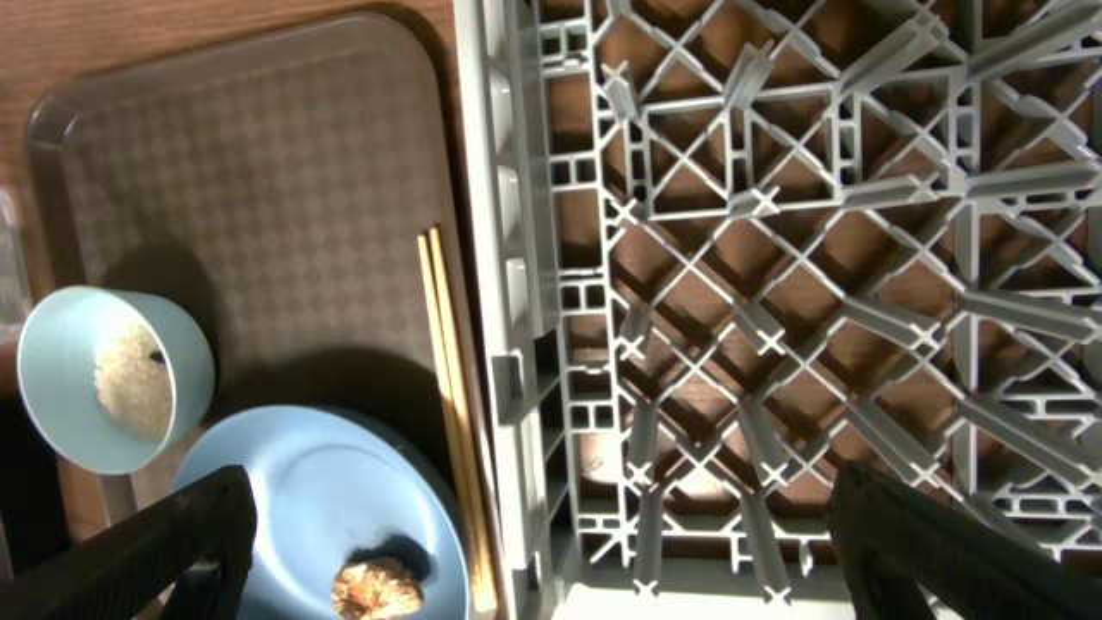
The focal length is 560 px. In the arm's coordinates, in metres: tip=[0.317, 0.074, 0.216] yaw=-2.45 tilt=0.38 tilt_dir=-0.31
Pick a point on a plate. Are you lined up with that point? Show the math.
Plate: at (353, 498)
Where the gripper would land: (627, 335)
Gap right in the picture ≈ -0.178 m
Gap up in the picture ≈ -0.120 m
Picture right, in the arm's axes = (cos(yaw), sin(yaw)) = (cos(-2.45), sin(-2.45)) = (-0.770, -0.638)
Picture up, in the arm's axes = (-sin(yaw), cos(yaw)) = (0.638, -0.770)
Move = gap right × picture right + gap up × picture up = -0.178 × (-0.770, -0.638) + (-0.120) × (0.638, -0.770) = (0.060, 0.206) m
New position = tip + move = (0.317, 0.074) + (0.060, 0.206) = (0.377, 0.280) m
Distance to move = √(0.060² + 0.206²) = 0.215 m
Lined up (within 0.02 m)? 0.215 ≥ 0.02, so no
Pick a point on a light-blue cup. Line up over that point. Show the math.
Light-blue cup: at (71, 326)
Where the gripper would land: (627, 335)
Gap right in the picture ≈ -0.354 m
Gap up in the picture ≈ -0.008 m
Picture right, in the arm's axes = (cos(yaw), sin(yaw)) = (cos(-2.45), sin(-2.45)) = (-0.770, -0.638)
Picture up, in the arm's axes = (-sin(yaw), cos(yaw)) = (0.638, -0.770)
Move = gap right × picture right + gap up × picture up = -0.354 × (-0.770, -0.638) + (-0.008) × (0.638, -0.770) = (0.267, 0.232) m
New position = tip + move = (0.317, 0.074) + (0.267, 0.232) = (0.584, 0.306) m
Distance to move = √(0.267² + 0.232²) = 0.354 m
Already lined up (within 0.02 m)? 0.354 ≥ 0.02, so no
